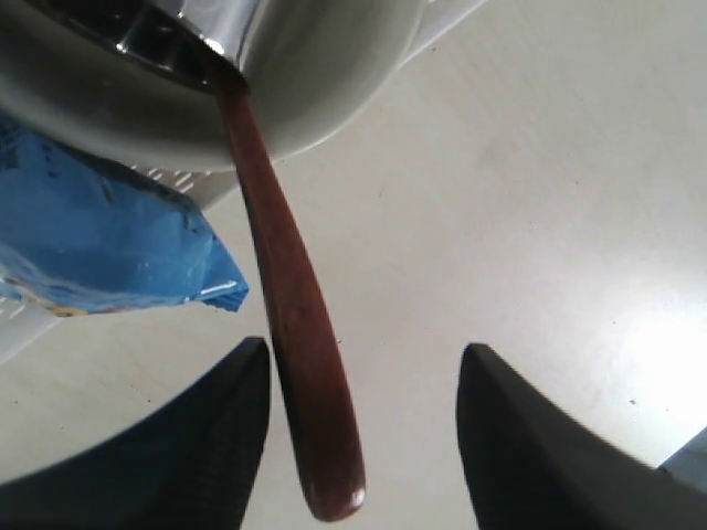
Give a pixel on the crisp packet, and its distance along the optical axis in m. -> [99, 244], 0.114 m
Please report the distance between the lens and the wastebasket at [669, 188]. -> I'd need a view that shows the wastebasket, and this one doesn't.
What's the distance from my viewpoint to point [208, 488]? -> 0.079 m
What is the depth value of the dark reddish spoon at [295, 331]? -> 0.115 m
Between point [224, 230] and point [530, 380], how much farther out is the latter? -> 0.122 m
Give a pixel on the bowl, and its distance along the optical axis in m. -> [319, 76], 0.141 m
